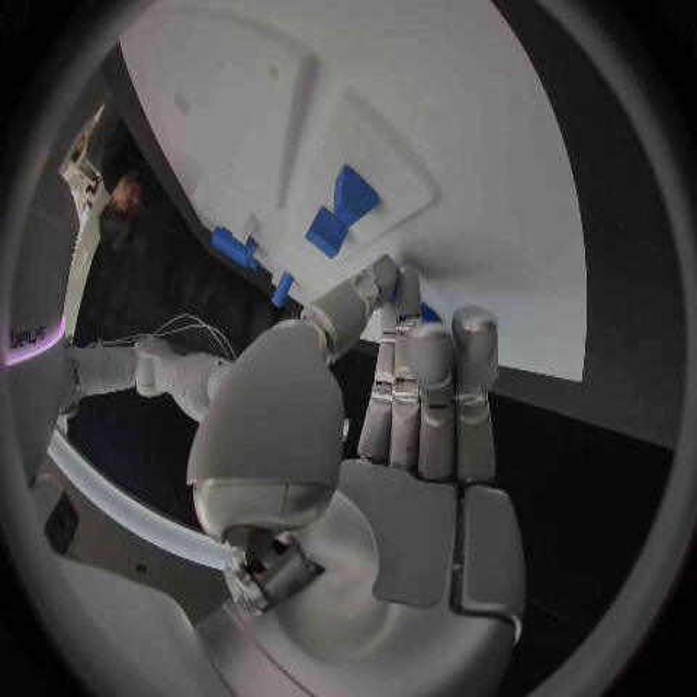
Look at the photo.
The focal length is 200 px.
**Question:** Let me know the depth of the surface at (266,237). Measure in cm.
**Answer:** 20.1

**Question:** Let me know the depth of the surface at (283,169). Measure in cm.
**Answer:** 9.3

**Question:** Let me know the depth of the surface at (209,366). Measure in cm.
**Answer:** 31.3

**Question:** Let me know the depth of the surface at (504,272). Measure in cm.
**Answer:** 8.3

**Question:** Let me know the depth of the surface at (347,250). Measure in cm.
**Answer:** 13.7

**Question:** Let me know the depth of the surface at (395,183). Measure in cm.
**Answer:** 7.1

